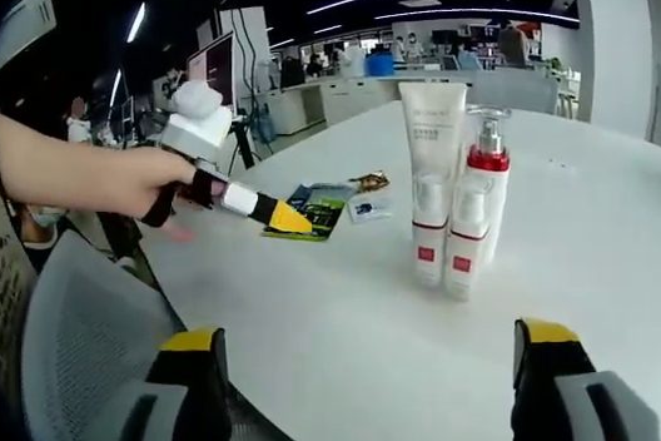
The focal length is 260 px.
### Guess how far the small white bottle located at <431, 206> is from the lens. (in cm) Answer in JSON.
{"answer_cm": 20.3}

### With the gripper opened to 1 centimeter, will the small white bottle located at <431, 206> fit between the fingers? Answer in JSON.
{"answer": false}

